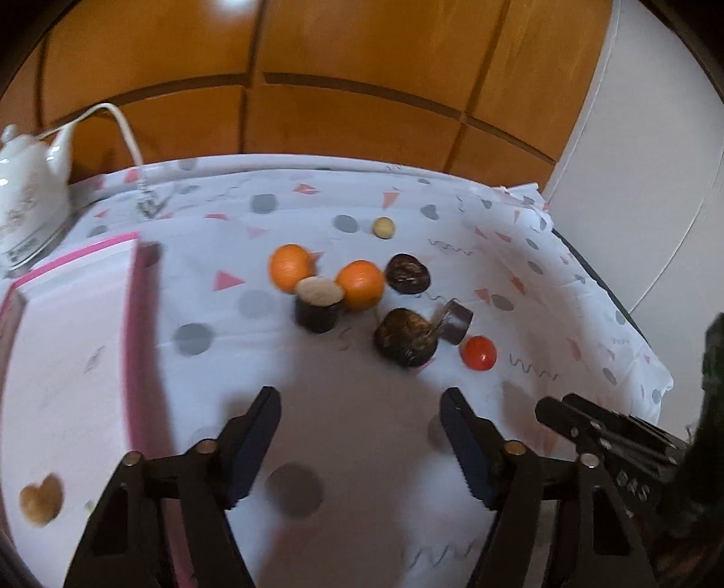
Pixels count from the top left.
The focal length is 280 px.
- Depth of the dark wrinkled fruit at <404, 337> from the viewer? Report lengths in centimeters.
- The dark wrinkled fruit at <404, 337> sits about 19.2 centimeters away.
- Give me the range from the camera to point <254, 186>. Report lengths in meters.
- 0.341 meters or so.
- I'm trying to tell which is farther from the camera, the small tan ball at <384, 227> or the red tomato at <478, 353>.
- Farther: the small tan ball
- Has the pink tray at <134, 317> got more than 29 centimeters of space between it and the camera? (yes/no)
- No.
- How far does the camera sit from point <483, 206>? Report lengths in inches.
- Approximately 17.3 inches.
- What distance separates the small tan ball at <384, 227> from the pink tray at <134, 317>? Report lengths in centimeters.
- 26.7 centimeters
